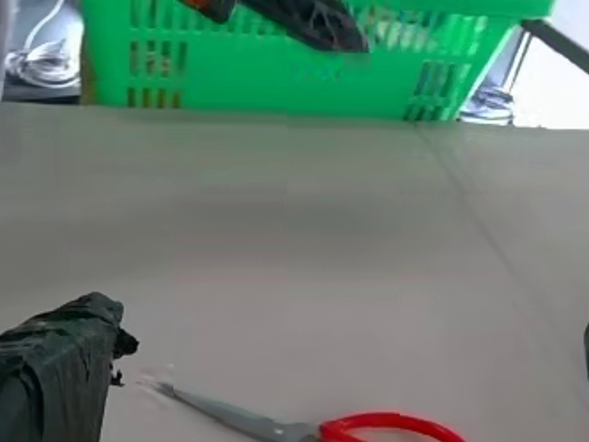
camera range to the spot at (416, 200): 520 mm
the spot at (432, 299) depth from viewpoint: 428 mm
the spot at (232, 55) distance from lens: 551 mm
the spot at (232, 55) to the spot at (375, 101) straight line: 134 mm
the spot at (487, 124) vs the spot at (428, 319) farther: The spot at (487, 124)
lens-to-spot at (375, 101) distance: 610 mm
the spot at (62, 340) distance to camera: 82 mm
